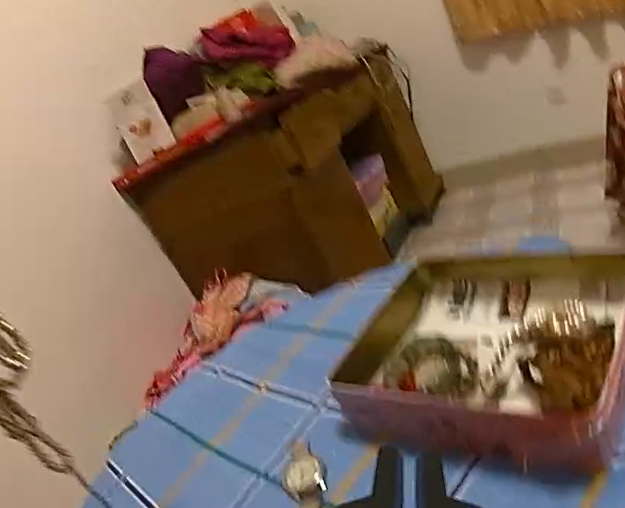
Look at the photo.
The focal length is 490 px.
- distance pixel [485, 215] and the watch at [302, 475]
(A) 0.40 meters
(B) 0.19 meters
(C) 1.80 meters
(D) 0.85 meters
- C
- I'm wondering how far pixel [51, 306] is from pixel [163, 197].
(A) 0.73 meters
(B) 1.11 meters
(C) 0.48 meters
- C
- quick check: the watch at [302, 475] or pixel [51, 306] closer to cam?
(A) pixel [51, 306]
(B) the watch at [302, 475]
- B
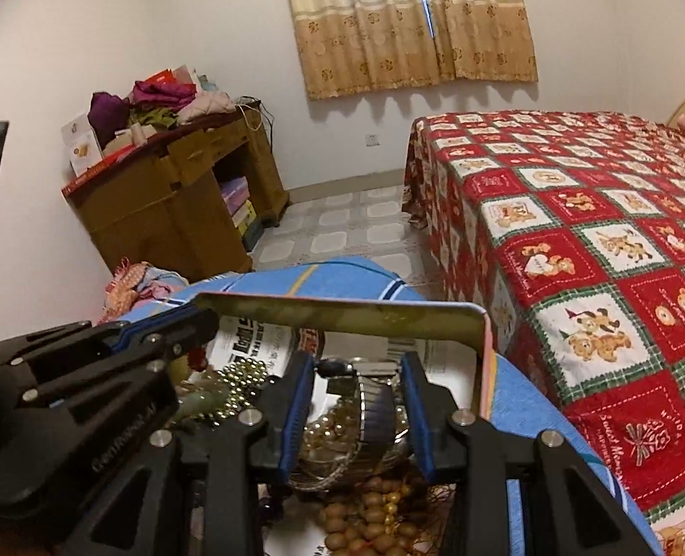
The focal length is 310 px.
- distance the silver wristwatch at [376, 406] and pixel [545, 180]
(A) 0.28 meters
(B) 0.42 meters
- B
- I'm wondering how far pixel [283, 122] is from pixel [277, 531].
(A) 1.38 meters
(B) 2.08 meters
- B
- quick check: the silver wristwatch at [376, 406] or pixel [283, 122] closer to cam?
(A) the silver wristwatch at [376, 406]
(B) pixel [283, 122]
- A
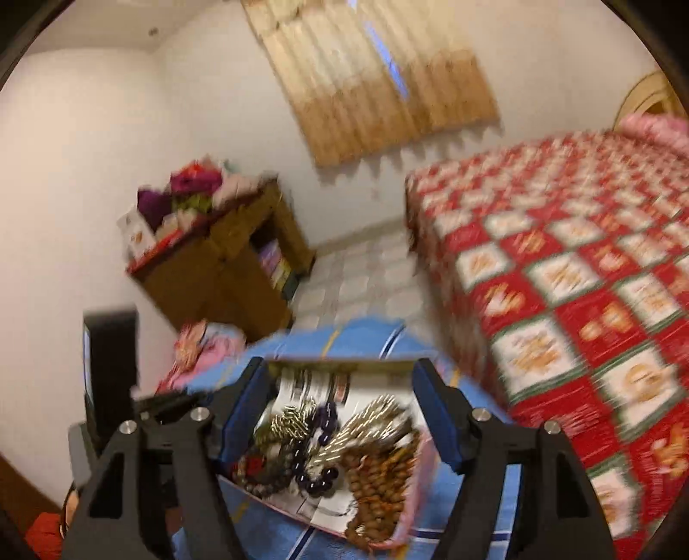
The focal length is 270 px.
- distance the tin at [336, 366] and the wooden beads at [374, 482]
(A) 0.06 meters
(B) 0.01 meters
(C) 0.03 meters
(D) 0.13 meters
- D
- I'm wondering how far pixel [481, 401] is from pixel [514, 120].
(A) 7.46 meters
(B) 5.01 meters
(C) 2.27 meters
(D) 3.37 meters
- C
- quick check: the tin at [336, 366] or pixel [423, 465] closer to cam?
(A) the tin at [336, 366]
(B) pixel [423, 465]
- B
